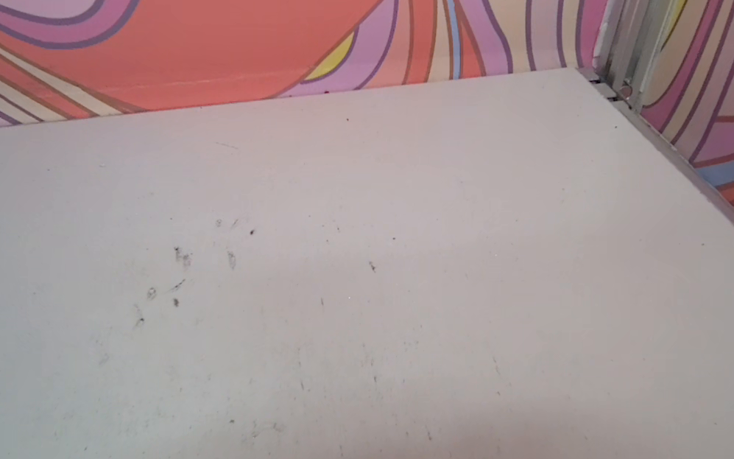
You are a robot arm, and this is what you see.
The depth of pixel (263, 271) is 26 cm.
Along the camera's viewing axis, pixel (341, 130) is 37 cm out.
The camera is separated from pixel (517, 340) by 22 cm.
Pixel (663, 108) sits 38 cm from the camera.
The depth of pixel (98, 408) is 21 cm.
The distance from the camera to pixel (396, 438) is 19 cm.
